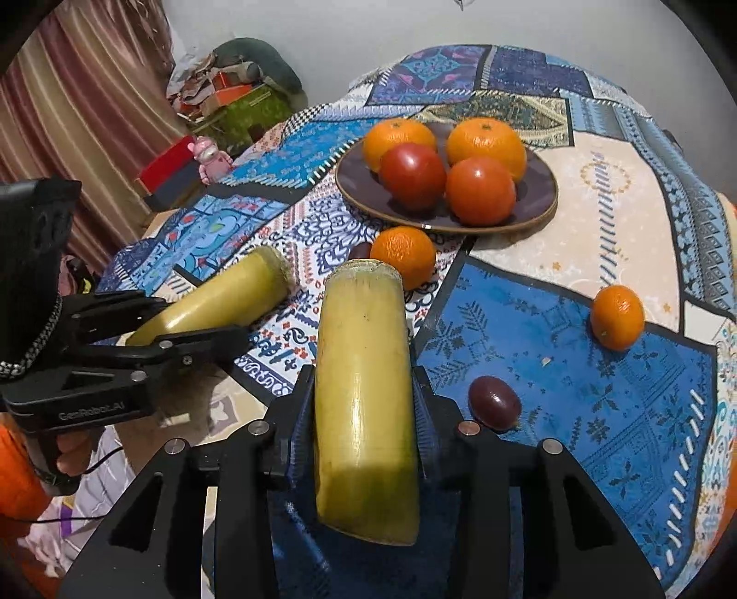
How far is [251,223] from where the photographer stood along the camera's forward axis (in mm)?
250

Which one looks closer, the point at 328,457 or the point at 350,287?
the point at 328,457

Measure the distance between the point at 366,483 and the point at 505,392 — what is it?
6.7 centimetres

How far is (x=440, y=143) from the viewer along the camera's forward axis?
0.830 ft

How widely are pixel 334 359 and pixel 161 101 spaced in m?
1.970

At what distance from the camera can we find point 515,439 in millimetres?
105

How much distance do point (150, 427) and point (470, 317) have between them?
0.194 metres

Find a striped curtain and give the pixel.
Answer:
[69, 92]

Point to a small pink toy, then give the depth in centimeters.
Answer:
[210,156], 80.1 centimeters

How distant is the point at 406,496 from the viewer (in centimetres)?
7.7

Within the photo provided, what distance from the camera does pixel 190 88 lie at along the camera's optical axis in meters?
1.114

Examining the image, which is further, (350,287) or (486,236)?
(486,236)

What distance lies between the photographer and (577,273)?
0.465 feet

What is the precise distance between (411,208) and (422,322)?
0.083 metres

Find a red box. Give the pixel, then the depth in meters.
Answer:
(170, 166), 0.783 meters

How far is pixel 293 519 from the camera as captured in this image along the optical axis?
3.61 inches

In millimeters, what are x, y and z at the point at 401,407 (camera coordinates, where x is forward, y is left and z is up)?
(94, -14, -35)

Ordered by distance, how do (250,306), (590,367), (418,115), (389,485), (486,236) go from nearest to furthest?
1. (389,485)
2. (590,367)
3. (250,306)
4. (486,236)
5. (418,115)

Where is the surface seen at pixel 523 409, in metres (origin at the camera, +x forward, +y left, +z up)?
(0.111, -0.076, -0.048)

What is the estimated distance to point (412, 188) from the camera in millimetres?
173
